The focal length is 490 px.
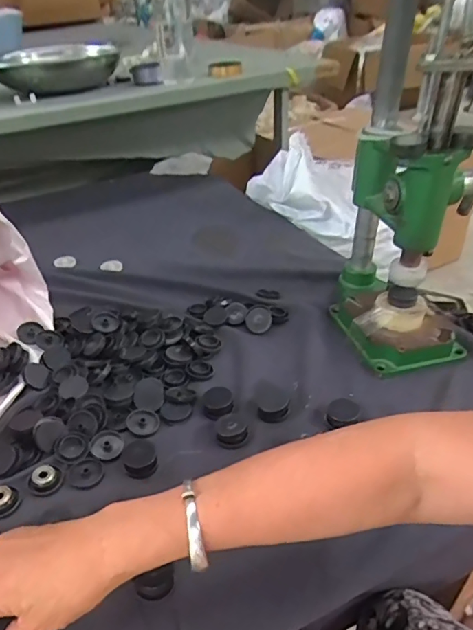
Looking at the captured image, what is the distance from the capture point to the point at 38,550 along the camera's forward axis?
28.7 centimetres

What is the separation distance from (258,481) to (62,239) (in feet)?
3.042

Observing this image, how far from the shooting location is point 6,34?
129.6 centimetres

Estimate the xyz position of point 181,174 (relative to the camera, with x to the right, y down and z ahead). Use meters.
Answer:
(-0.127, -0.319, 1.170)

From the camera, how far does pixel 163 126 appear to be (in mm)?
1115

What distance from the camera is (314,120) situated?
194.4cm

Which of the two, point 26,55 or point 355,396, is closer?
point 355,396

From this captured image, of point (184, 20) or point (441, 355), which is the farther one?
point (184, 20)

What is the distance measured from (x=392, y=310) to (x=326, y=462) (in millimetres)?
316

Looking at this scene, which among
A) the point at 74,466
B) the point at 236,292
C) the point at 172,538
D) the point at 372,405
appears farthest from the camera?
the point at 236,292

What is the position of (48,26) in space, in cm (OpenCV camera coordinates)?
(-84.3, -127.4, 231.7)

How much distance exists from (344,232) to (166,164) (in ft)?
1.637

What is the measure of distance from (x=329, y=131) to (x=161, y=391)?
1.638 m

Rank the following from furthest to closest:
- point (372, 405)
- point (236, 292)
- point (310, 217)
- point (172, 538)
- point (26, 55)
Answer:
point (26, 55) > point (310, 217) > point (236, 292) > point (372, 405) > point (172, 538)

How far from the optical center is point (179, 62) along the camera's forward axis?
3.311 ft

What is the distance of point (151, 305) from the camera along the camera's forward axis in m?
0.690

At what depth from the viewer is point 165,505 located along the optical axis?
310 millimetres

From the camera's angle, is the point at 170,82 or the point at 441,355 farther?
the point at 170,82

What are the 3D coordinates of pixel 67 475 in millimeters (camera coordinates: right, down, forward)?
(-164, 156, 452)

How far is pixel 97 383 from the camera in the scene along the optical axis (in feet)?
1.799

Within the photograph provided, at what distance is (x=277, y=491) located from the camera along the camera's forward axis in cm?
31.1

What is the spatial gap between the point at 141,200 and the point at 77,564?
970 millimetres

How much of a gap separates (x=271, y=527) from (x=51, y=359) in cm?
38.2
